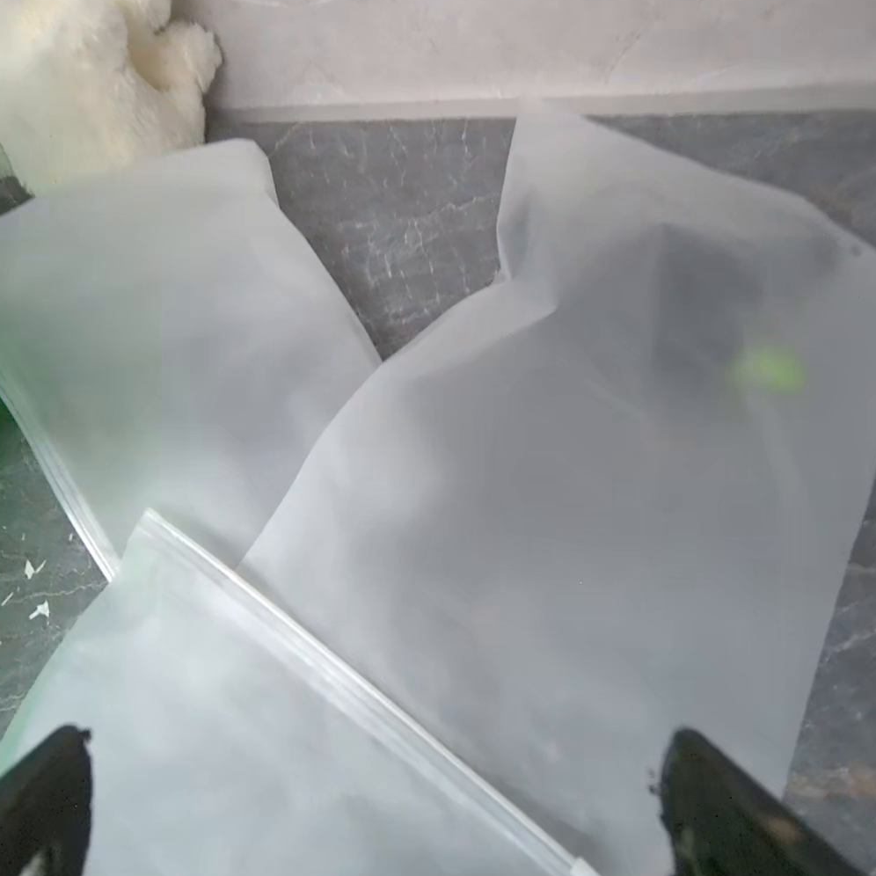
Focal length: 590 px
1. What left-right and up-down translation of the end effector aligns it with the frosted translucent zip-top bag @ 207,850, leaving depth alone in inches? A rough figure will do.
3 inches left, 7 inches down.
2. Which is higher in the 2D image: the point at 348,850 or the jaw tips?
The jaw tips.
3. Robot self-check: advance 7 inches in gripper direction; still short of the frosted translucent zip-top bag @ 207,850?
No.
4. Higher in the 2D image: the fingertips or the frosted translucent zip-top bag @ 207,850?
The fingertips.
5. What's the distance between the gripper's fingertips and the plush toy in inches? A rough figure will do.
15 inches.
